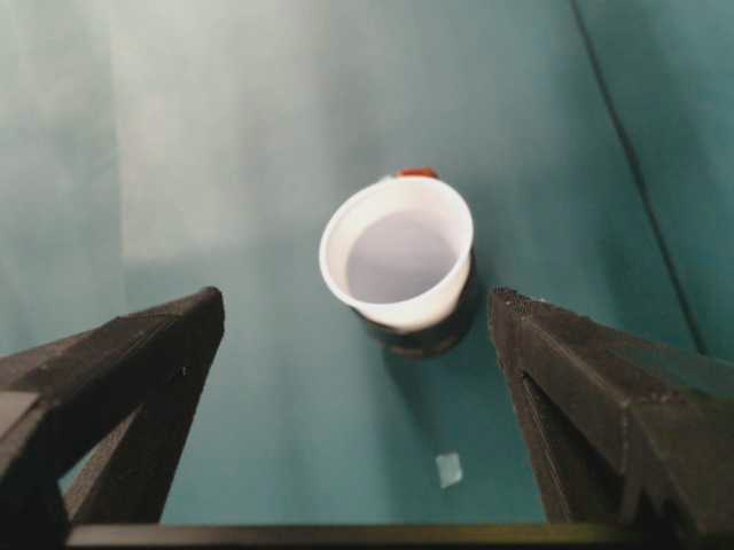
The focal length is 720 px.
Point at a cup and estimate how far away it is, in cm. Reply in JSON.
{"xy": [396, 260], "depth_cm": 40.4}
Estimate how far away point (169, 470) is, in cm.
10.6
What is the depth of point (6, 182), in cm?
53.5
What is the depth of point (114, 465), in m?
0.091
